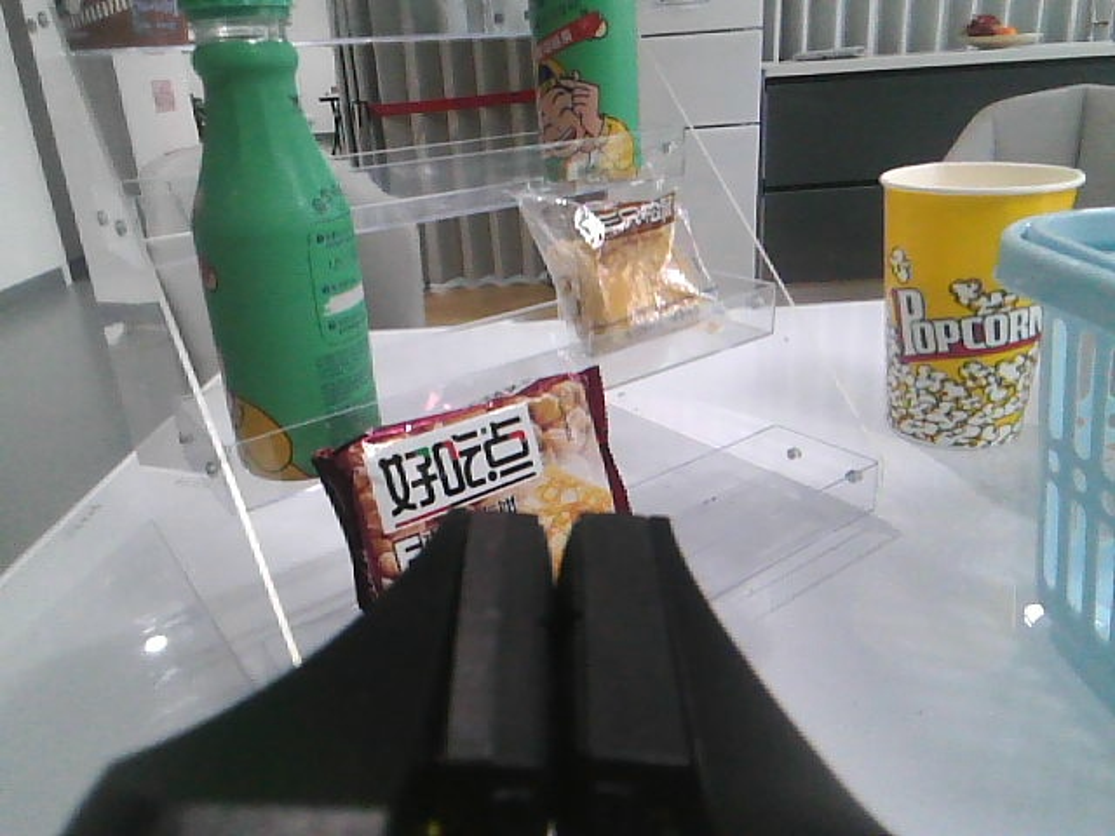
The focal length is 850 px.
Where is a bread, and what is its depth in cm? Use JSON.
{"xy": [621, 262], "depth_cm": 48.0}
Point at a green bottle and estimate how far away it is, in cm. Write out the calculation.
Pixel: (281, 298)
Edges: (196, 248), (352, 220)
Apparent span = sqrt((352 - 196)**2 + (248 - 220)**2) = 158 px
Physical span ~ 6.4 cm
Distance = focal length * physical span / apparent span = 850 * 6.4 / 158 = 34.4 cm
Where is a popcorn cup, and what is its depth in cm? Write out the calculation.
Pixel: (960, 298)
Edges: (982, 161), (982, 448)
Apparent span = 448 - 161 = 287 px
Physical span ~ 20.1 cm
Distance = focal length * physical span / apparent span = 850 * 20.1 / 287 = 59.5 cm
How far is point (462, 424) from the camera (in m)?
0.37
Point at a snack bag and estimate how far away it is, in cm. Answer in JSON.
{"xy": [473, 479], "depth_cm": 36.7}
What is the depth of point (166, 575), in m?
0.51
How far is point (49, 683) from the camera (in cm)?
41.9
